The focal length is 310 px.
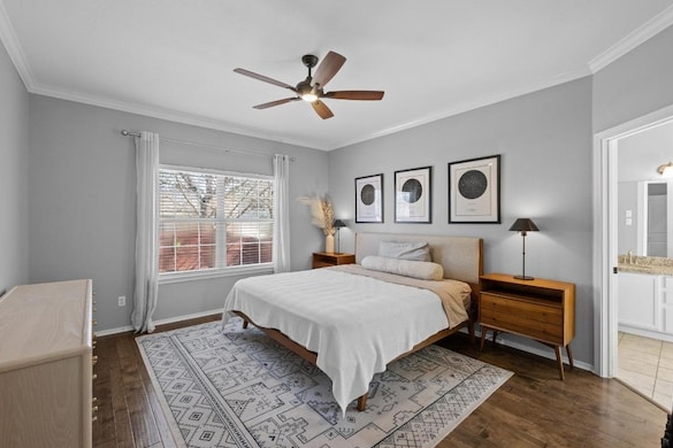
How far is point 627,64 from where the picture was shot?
2.38 metres

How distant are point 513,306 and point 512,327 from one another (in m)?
0.21

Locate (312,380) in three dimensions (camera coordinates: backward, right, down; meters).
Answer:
(-2.59, -0.20, 1.31)

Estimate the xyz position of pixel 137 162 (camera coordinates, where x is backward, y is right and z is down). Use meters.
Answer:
(-3.71, -2.43, -0.75)

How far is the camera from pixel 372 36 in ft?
7.43

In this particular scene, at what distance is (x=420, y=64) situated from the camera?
2699 millimetres

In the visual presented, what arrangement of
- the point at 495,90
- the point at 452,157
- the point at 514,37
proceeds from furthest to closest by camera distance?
the point at 452,157 → the point at 495,90 → the point at 514,37

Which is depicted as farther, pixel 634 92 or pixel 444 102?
pixel 444 102

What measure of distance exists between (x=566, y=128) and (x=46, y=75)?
502 centimetres

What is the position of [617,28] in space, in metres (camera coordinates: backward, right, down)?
(-2.17, 2.01, -1.41)

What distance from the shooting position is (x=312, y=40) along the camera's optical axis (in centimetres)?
232

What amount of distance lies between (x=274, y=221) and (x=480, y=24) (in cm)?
374

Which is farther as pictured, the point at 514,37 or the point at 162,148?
the point at 162,148

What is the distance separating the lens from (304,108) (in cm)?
378

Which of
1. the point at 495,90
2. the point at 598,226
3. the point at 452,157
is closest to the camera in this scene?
the point at 598,226

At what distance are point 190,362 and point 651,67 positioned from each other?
4.47 metres

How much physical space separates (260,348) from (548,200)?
3291 millimetres

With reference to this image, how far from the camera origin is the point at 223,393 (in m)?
2.43

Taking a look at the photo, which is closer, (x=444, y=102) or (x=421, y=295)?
(x=421, y=295)

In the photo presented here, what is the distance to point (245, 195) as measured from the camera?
476cm

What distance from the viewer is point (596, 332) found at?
2728 mm

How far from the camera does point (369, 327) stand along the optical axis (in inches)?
90.0

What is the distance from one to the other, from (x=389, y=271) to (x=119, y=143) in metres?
3.66
